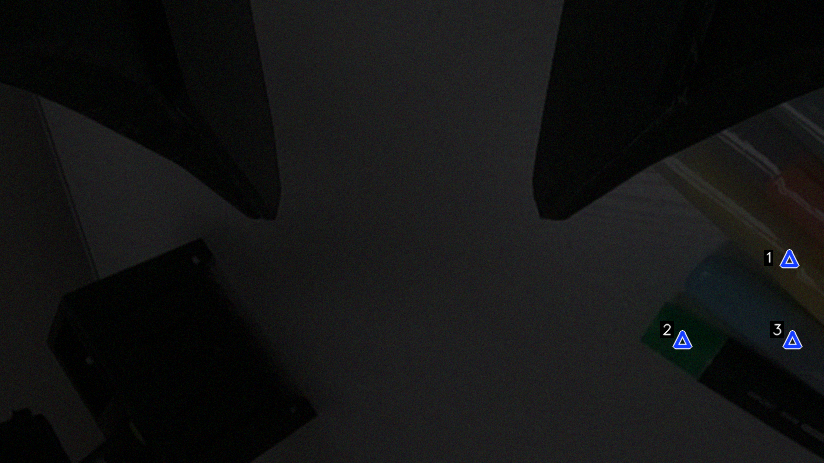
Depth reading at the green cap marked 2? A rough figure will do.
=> 320mm from the camera.
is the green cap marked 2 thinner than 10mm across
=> no
